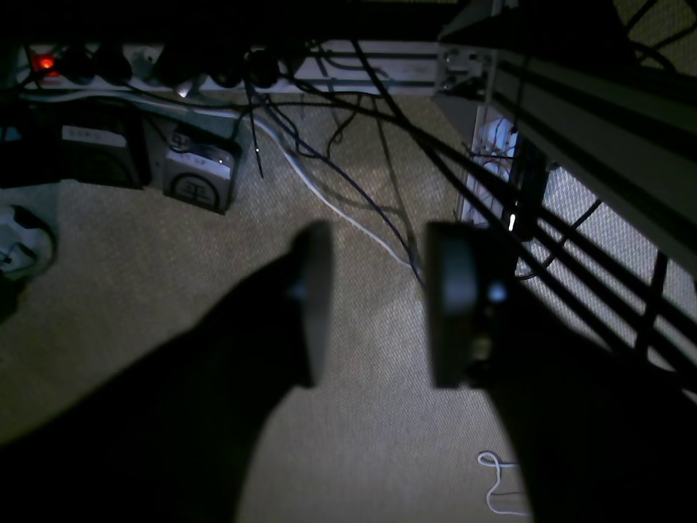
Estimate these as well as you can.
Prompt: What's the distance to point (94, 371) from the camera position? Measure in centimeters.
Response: 84.0 centimeters

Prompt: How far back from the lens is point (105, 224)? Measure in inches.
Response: 26.1 inches

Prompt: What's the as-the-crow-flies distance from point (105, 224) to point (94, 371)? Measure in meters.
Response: 0.355 meters

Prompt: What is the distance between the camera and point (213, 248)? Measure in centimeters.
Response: 65.5 centimeters

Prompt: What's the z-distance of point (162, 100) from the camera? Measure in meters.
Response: 0.533 meters

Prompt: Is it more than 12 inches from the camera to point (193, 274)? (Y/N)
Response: Y

